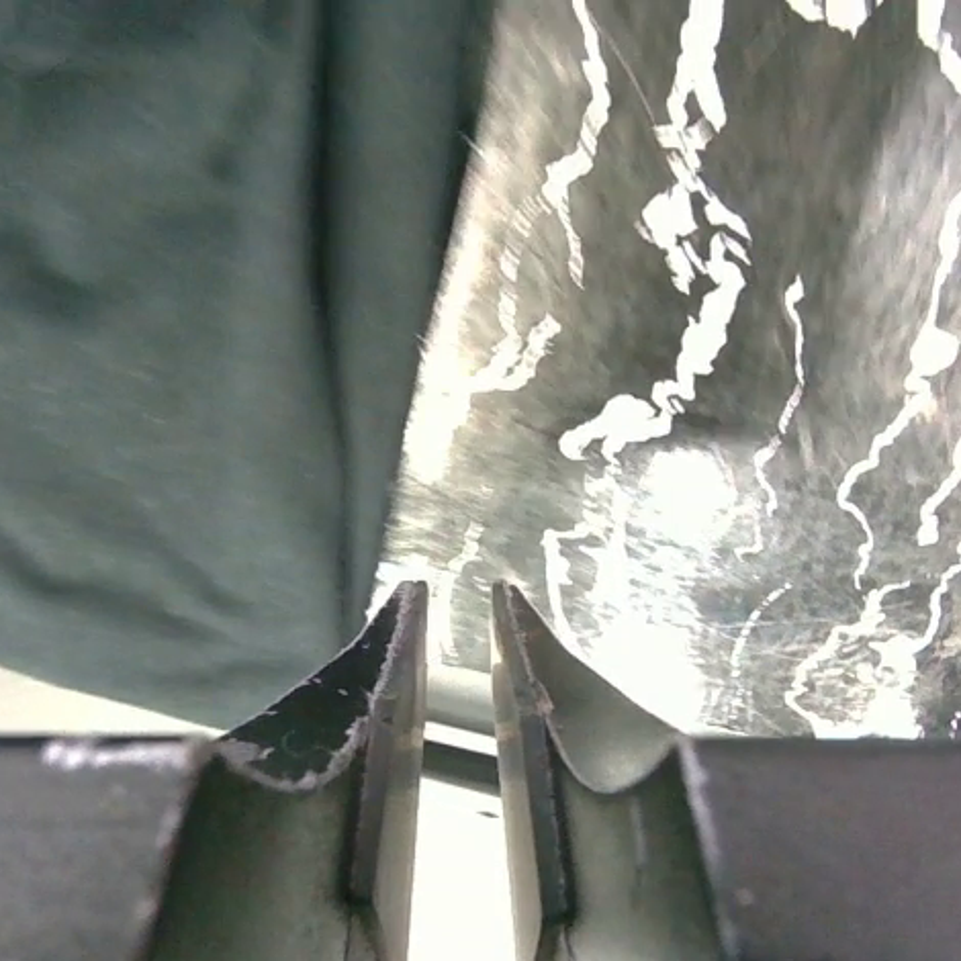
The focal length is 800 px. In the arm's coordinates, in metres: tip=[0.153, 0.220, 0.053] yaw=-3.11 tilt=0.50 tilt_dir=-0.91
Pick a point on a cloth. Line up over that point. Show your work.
Cloth: at (70, 348)
Going straight down, the gripper lands at: (512, 505)
Error right in the picture ≈ -0.113 m
Error up in the picture ≈ 0.029 m
Picture right, in the arm's axes = (cos(yaw), sin(yaw)) = (cos(-3.11), sin(-3.11)) = (-1.000, -0.032)
Picture up, in the arm's axes = (-sin(yaw), cos(yaw)) = (0.032, -1.000)
Move = error right · picture right + error up · picture up = -0.113 · (-1.000, -0.032) + 0.029 · (0.032, -1.000) = (0.114, -0.025) m
New position = tip + move = (0.153, 0.220) + (0.114, -0.025) = (0.267, 0.195) m
Distance to move = √(0.114² + (-0.025)²) = 0.117 m
Already lined up (within 0.02 m)? 0.117 ≥ 0.02, so no
